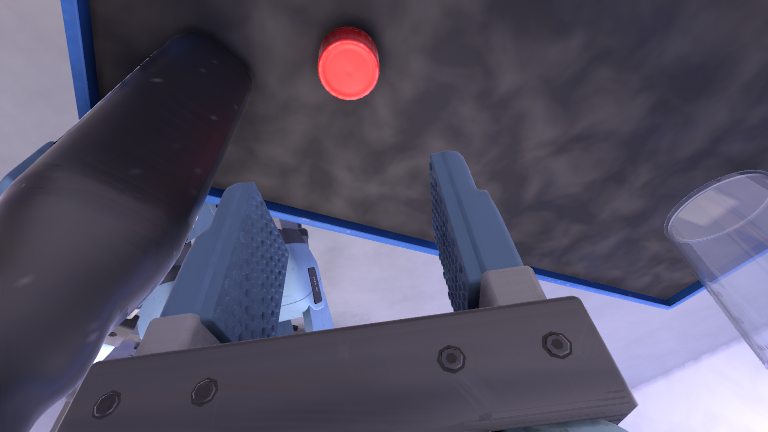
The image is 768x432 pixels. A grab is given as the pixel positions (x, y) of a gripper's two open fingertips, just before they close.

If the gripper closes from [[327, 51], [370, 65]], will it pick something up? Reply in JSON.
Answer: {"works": false, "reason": "too_narrow"}

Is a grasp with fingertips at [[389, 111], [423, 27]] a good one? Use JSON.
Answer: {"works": false, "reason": "misses"}

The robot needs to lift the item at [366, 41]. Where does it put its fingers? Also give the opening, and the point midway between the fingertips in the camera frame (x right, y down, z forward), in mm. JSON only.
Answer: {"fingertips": [[301, 58], [394, 62]], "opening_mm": 61, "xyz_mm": [-23, -102, 232]}

